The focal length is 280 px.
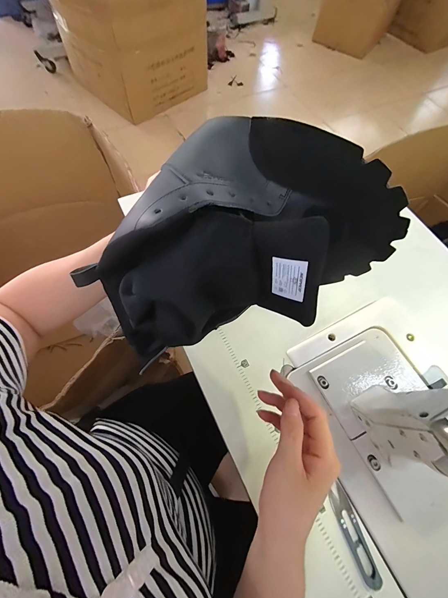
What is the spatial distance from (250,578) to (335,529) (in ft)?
0.44

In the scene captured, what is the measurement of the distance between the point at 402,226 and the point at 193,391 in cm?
44.9

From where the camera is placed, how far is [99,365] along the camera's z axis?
0.49 m

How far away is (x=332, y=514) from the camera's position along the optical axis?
342 millimetres

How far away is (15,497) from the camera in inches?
7.05

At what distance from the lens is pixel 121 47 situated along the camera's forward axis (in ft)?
4.81

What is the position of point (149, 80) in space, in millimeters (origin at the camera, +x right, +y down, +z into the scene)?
(-429, -1263, 1595)

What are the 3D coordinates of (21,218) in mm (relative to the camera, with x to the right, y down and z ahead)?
(-744, -293, 1010)

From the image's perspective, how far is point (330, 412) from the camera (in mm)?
390

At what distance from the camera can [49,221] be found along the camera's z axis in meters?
1.06

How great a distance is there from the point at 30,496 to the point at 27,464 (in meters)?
0.02

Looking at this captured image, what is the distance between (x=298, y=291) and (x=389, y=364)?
0.897ft

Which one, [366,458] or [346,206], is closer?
[346,206]

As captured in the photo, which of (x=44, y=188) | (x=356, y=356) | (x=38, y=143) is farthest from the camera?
(x=44, y=188)

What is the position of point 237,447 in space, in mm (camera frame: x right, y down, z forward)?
(18, 198, 368)

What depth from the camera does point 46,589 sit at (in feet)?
0.54

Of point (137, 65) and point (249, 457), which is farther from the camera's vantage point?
point (137, 65)

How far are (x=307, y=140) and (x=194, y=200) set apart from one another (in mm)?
130

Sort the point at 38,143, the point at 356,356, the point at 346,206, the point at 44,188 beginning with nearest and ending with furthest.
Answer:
the point at 346,206 < the point at 356,356 < the point at 38,143 < the point at 44,188

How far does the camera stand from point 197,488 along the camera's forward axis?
423 millimetres

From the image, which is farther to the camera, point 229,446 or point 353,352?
point 353,352

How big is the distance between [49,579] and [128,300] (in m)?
0.18

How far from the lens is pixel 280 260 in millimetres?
219
